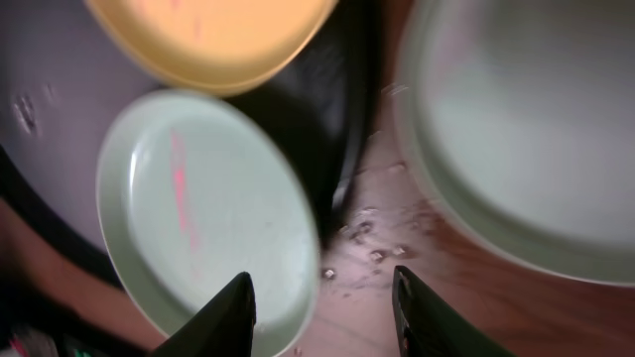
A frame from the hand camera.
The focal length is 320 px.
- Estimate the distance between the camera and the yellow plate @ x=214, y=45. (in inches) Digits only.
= 7.4
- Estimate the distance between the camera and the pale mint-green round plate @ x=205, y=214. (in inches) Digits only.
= 9.5
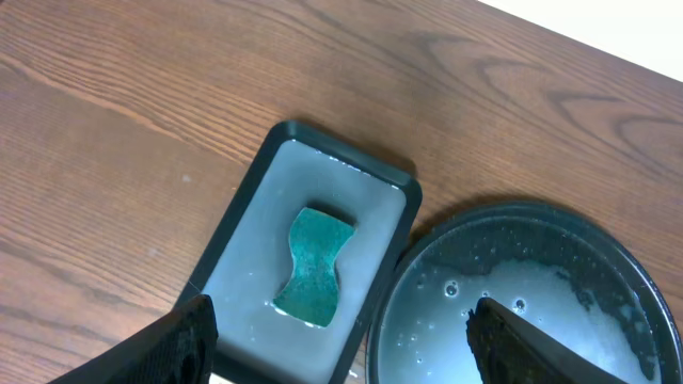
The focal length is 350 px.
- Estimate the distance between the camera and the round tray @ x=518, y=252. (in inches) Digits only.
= 16.4
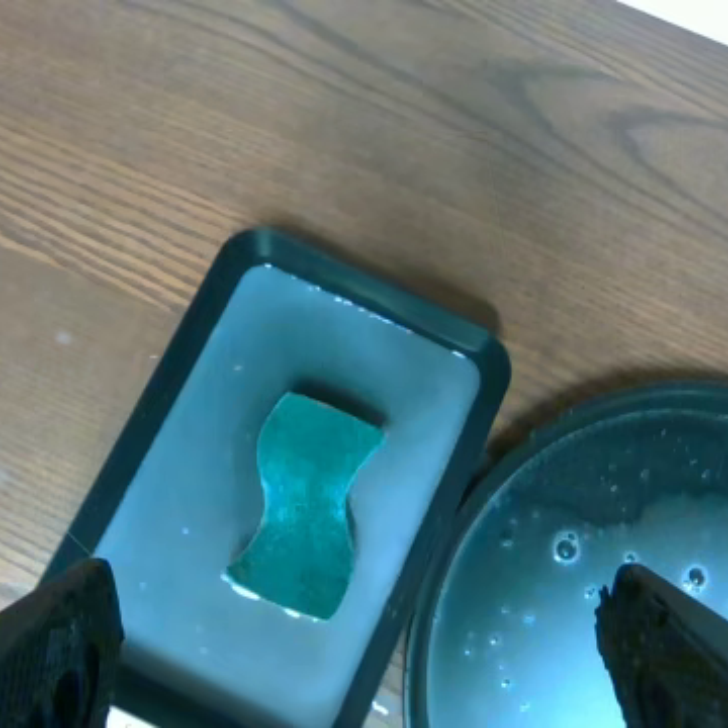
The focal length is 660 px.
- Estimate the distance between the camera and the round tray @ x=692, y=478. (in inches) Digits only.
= 16.4
